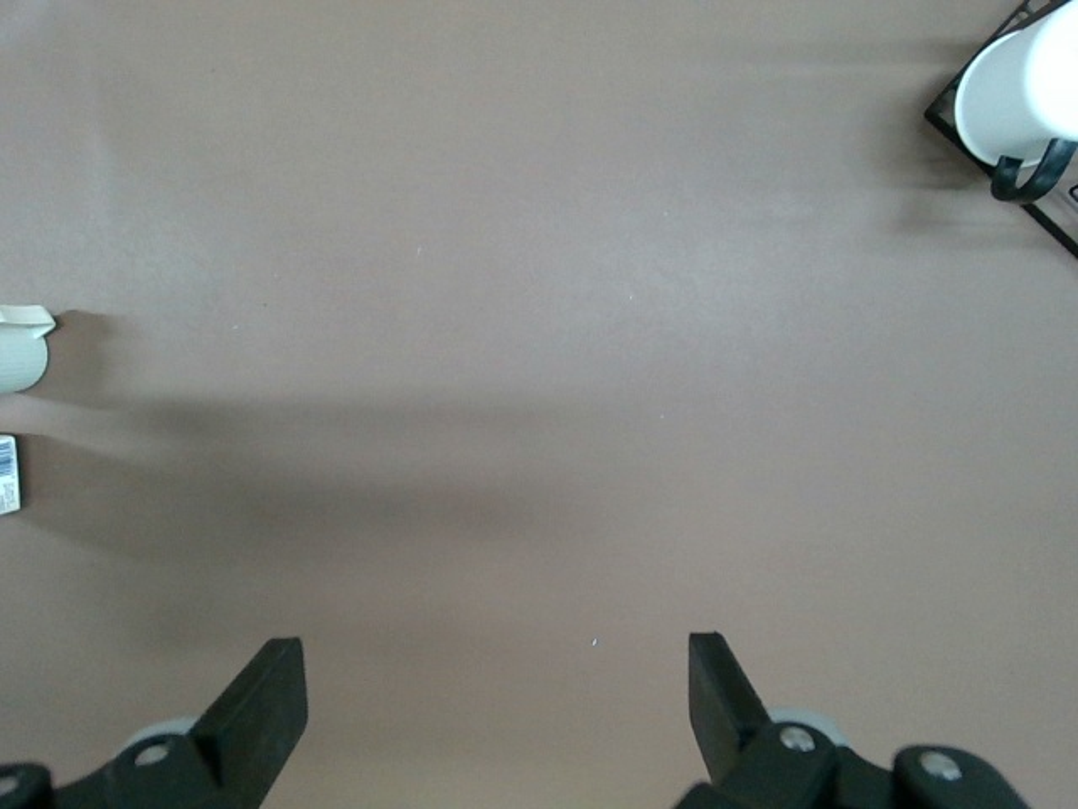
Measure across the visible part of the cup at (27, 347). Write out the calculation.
Real size ≈ 7.6 cm
Endpoints: (27, 307), (27, 386)
Size in pixels = 386 - 307 = 79 px
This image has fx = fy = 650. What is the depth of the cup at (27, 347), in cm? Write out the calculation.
Distance from the camera = focal length * real size / size in pixels = 650 * 7.6 / 79 = 62.5 cm
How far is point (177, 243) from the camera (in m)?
0.600
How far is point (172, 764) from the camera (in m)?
0.100
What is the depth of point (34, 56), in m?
0.585
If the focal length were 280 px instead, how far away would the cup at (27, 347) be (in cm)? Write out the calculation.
Distance from the camera = focal length * real size / size in pixels = 280 * 7.6 / 79 = 26.9 cm
